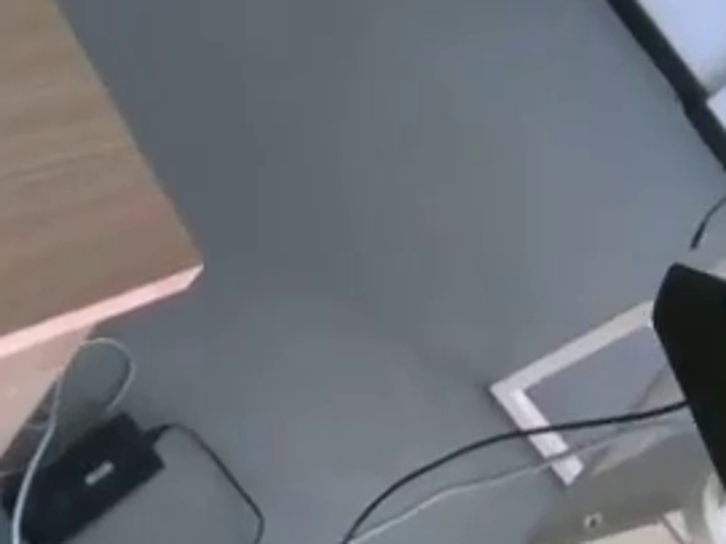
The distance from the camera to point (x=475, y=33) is 7.2ft.
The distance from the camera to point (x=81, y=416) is 3.8ft.
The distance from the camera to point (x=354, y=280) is 5.2ft.
